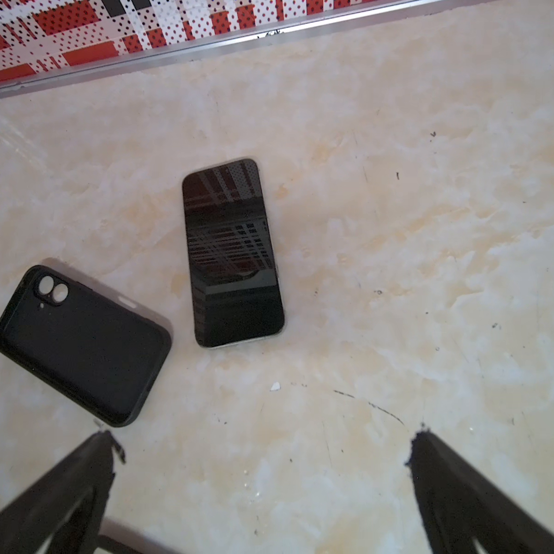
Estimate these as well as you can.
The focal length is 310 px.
In the gripper's forward direction, the gap from the tips to the empty case at pixel [80, 345] measures 14 cm.
Aligning the TCP with the empty case at pixel [80, 345] requires a shift to the left.
